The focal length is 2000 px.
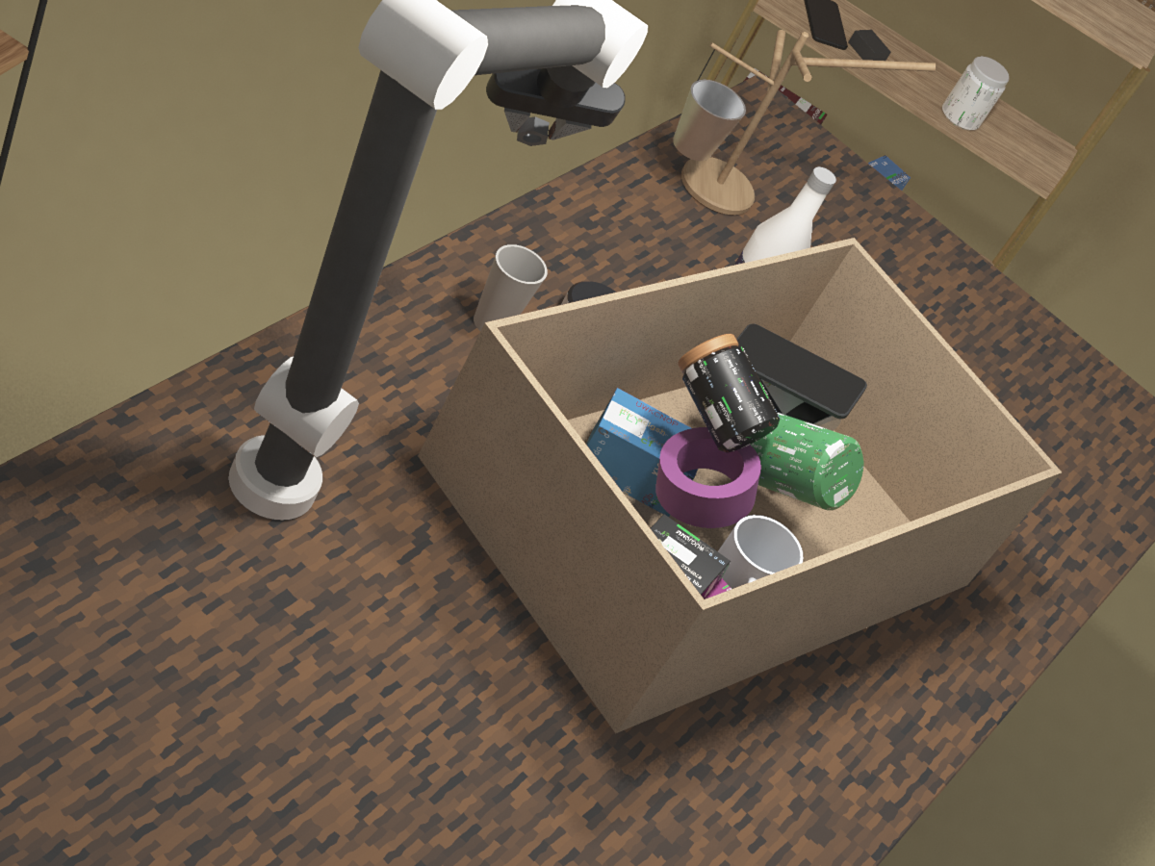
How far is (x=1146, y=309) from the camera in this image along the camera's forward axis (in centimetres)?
448.0

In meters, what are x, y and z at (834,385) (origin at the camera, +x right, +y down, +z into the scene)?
(0.302, -0.056, 2.352)

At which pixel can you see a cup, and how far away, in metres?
(707, 118), 2.701 metres

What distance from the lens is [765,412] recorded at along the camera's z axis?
2.213 metres

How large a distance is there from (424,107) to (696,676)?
29.01 inches

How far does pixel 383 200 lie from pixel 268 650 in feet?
1.655

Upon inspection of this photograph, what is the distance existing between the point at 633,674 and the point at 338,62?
2.164m

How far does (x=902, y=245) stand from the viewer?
2.953 m

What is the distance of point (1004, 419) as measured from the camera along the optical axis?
7.823 ft

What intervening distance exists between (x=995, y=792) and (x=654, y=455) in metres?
1.273

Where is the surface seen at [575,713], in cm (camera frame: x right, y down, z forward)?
(-0.3, 29.6, 211.0)

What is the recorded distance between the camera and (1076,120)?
4.946 m

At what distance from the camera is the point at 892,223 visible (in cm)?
298.3

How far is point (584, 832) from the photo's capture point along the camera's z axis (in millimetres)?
2011

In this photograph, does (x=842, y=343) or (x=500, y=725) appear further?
(x=842, y=343)

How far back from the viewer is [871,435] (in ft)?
8.358

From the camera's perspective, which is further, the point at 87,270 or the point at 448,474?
the point at 87,270

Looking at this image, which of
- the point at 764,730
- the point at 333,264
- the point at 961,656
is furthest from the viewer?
the point at 961,656
